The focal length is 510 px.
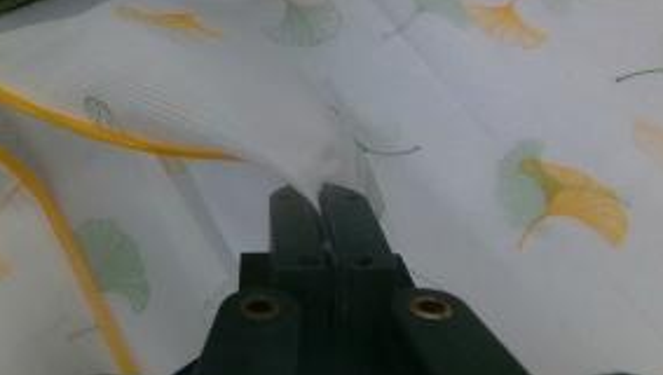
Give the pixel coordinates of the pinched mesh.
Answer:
(305, 165)

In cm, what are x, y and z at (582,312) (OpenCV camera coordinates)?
(10.4, 5.3, 22.6)

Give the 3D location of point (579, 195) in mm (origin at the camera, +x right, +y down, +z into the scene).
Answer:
(117, 4, 257)

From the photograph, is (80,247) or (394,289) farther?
(80,247)

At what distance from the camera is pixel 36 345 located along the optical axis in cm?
19.9

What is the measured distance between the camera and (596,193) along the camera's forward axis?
0.847 ft

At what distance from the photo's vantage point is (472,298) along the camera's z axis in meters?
0.226

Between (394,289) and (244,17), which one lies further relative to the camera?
(244,17)

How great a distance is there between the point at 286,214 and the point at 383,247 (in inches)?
0.94

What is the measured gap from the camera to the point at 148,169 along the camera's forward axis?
0.247 metres

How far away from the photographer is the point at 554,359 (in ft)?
0.706

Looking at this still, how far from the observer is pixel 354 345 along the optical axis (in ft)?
0.264

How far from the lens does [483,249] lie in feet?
0.782

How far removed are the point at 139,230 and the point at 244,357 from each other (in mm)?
187

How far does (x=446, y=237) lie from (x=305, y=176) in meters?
0.127

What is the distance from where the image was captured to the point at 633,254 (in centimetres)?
24.3

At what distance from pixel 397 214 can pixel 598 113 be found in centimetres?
12.6
